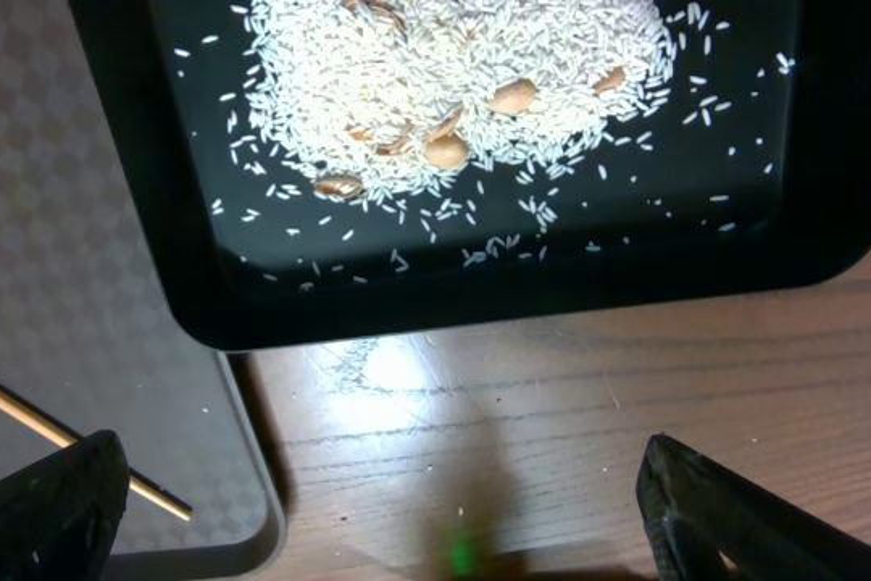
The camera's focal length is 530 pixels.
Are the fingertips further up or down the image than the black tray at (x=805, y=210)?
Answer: Down
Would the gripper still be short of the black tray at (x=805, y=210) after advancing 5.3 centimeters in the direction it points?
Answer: Yep
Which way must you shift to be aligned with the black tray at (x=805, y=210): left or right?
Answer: right
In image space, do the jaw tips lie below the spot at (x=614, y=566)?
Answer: Nope
